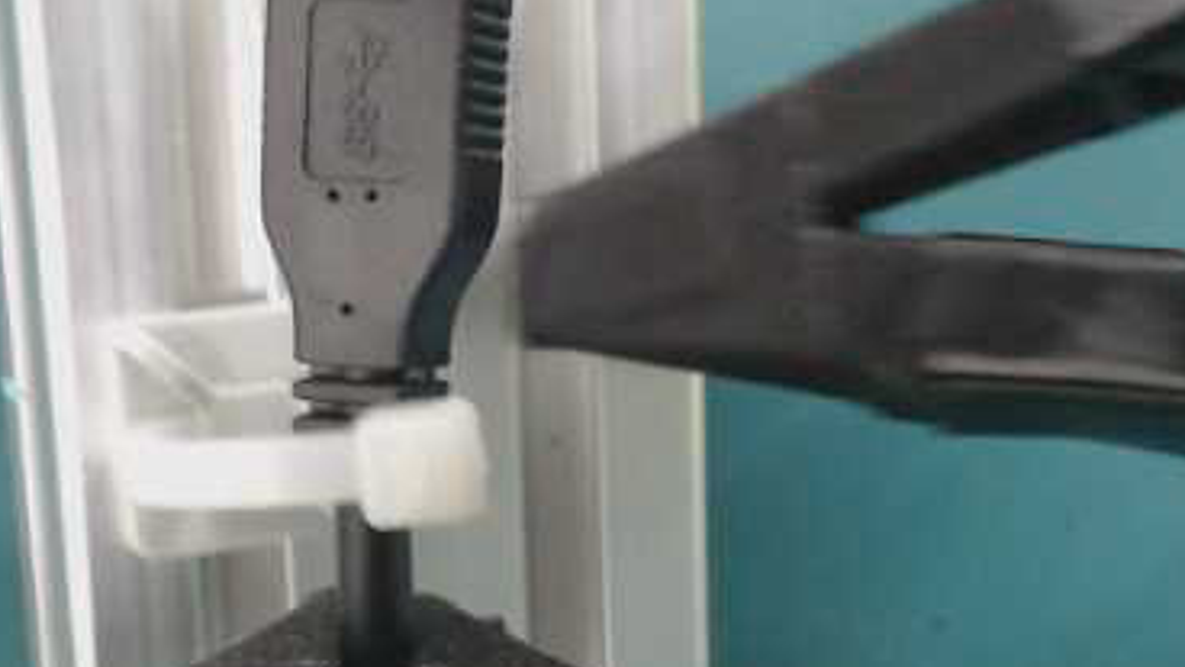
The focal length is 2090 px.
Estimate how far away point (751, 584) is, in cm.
22.7
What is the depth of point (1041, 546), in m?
0.238
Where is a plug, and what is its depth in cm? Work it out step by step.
Pixel: (391, 75)
Opposite edges: (260, 183), (502, 190)
Apparent span = sqrt((502 - 260)^2 + (190 - 183)^2) = 242 px
Physical span: about 1.7 cm
Depth = focal length * physical span / apparent span = 2090 * 1.7 / 242 = 14.7 cm
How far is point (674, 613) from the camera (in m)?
0.197
